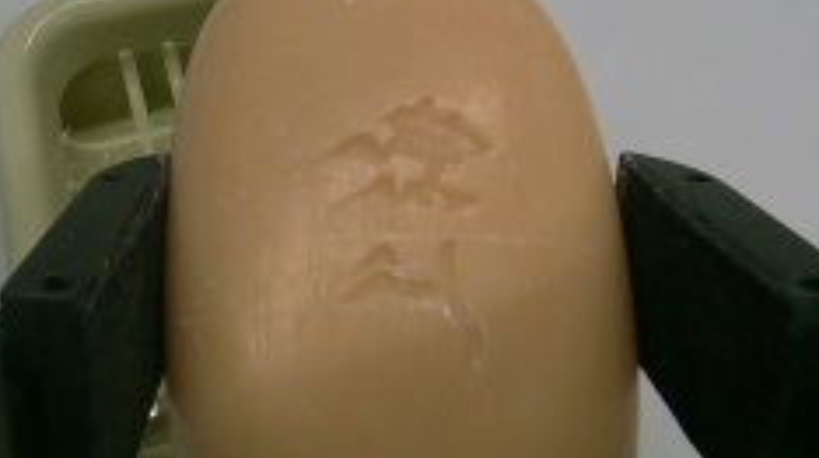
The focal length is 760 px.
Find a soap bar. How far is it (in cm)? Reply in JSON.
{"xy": [400, 330], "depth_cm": 7.7}
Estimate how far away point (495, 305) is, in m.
0.08
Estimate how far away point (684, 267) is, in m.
0.08
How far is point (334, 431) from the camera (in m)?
0.07
